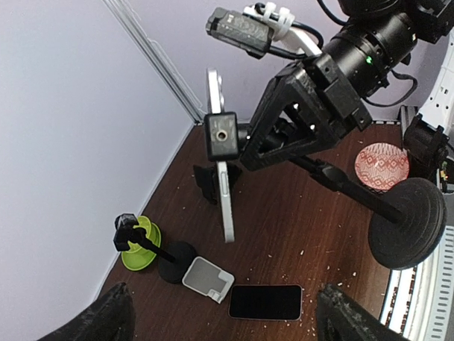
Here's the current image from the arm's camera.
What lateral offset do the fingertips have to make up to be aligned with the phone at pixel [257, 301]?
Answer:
For the phone at pixel [257, 301]: 66 millimeters right.
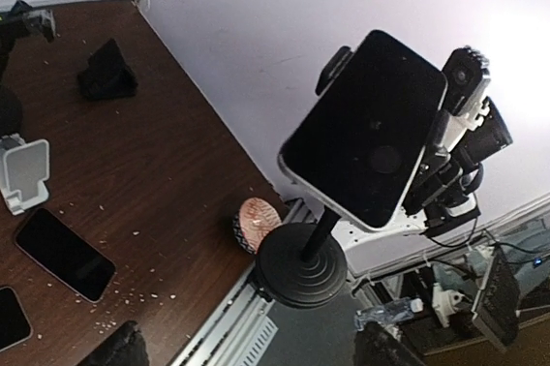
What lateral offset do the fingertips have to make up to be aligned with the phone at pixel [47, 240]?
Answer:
For the phone at pixel [47, 240]: 280 millimeters left.
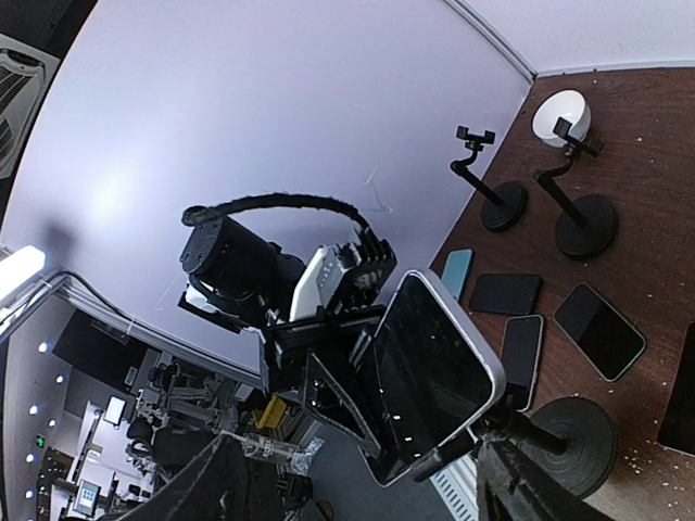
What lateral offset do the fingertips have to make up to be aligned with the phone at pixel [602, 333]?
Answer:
For the phone at pixel [602, 333]: 324 millimeters right.
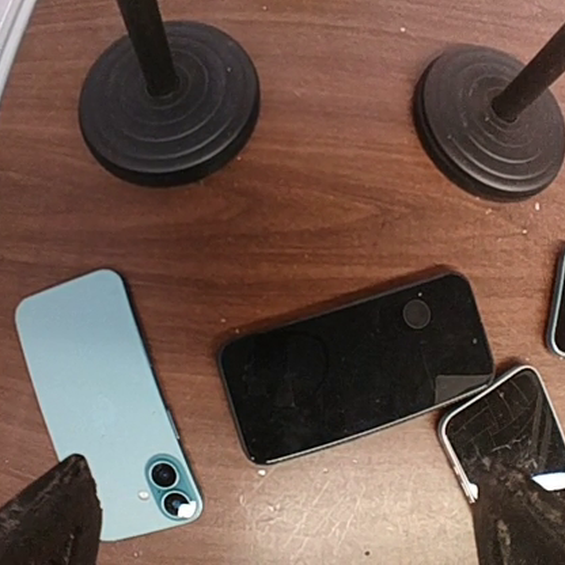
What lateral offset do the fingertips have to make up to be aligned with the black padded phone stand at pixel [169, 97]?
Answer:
For the black padded phone stand at pixel [169, 97]: 68 millimeters left.
